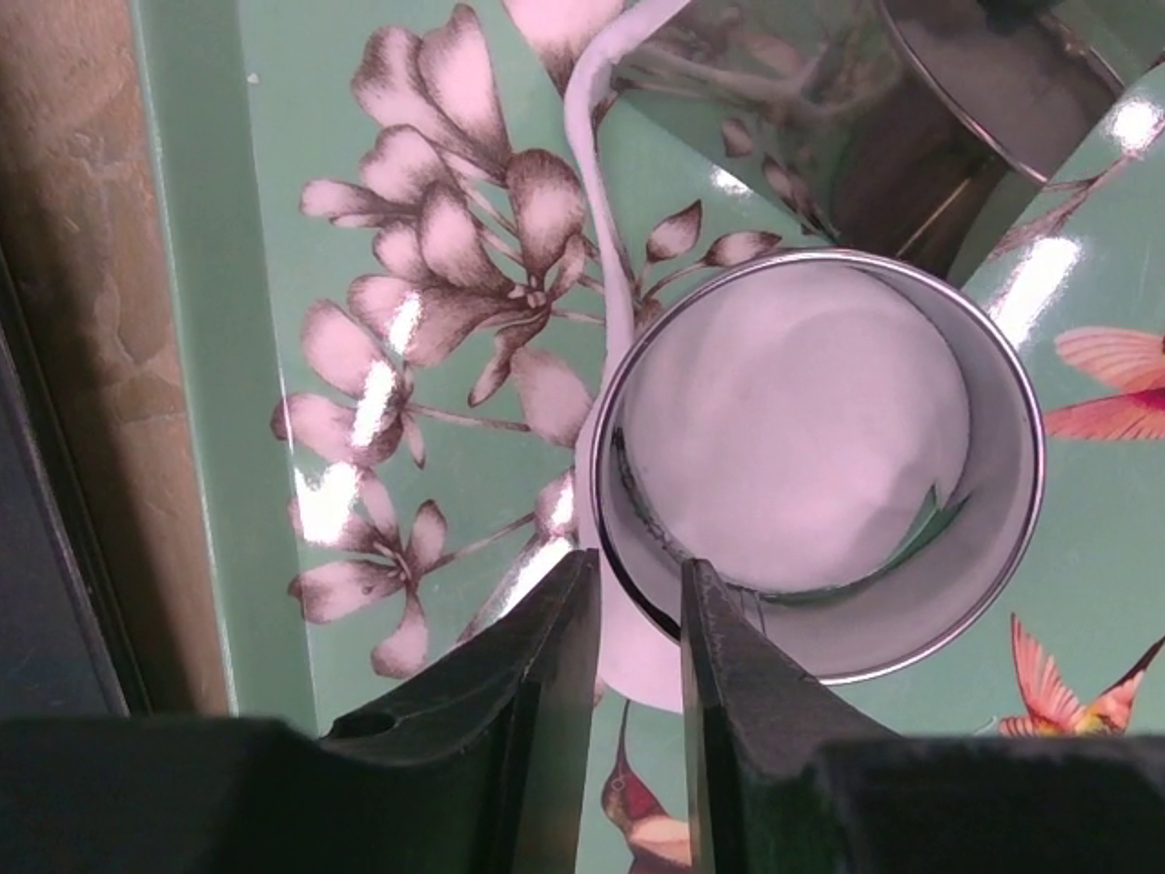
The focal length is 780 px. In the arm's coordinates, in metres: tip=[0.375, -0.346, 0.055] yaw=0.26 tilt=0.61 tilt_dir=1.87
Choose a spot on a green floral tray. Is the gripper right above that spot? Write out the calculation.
Green floral tray: at (386, 259)
Going straight down, the gripper lands at: (647, 520)
Gap right in the image ≈ -0.057 m
Gap up in the image ≈ 0.058 m
Image right, in the arm's axes = (cos(yaw), sin(yaw)) = (cos(0.26), sin(0.26)) = (0.966, 0.257)
Image up, in the arm's axes = (-sin(yaw), cos(yaw)) = (-0.257, 0.966)
Move = gap right * image right + gap up * image up = -0.057 * (0.966, 0.257) + 0.058 * (-0.257, 0.966) = (-0.070, 0.041) m
Goal = tip + move = (0.375, -0.346) + (-0.070, 0.041) = (0.305, -0.305) m
Length of the move = sqrt((-0.070)^2 + 0.041^2) = 0.081 m
Lined up (within 0.02 m)? 0.081 >= 0.02, so no
